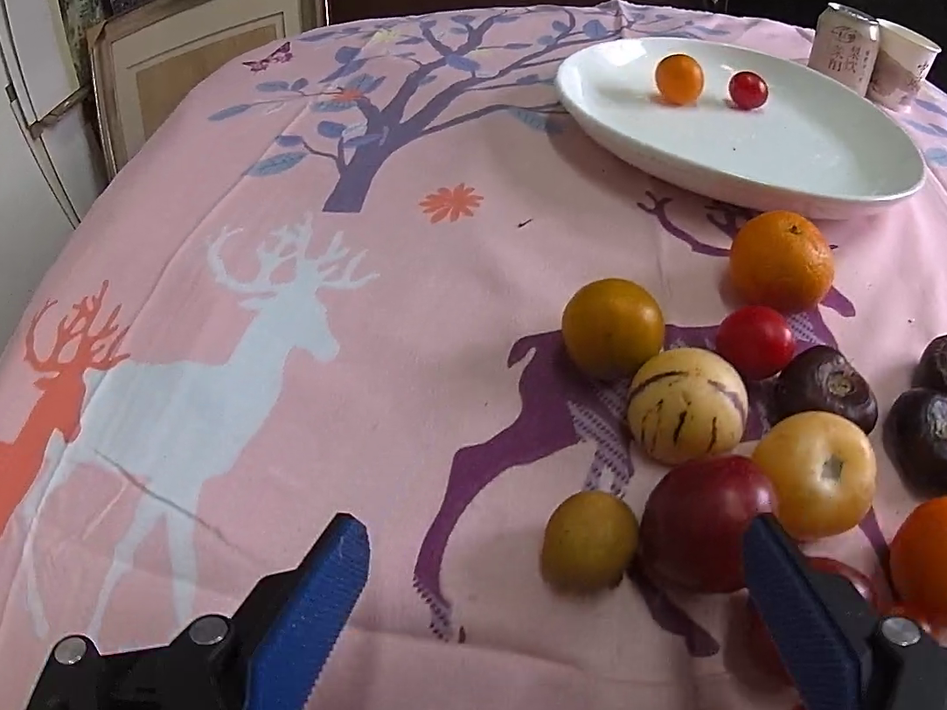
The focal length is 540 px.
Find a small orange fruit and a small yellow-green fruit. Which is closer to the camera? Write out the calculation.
Small orange fruit: at (679, 77), depth: about 33.1 cm
Small yellow-green fruit: at (589, 539), depth: about 14.3 cm
Comparison: 14.3 < 33.1
Closer: small yellow-green fruit
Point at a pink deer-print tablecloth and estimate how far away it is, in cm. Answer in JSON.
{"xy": [298, 416], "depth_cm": 18.7}
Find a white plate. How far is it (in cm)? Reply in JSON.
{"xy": [746, 177], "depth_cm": 23.1}
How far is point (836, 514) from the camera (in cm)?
14.5
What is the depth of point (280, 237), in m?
0.25
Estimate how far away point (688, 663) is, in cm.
14.0
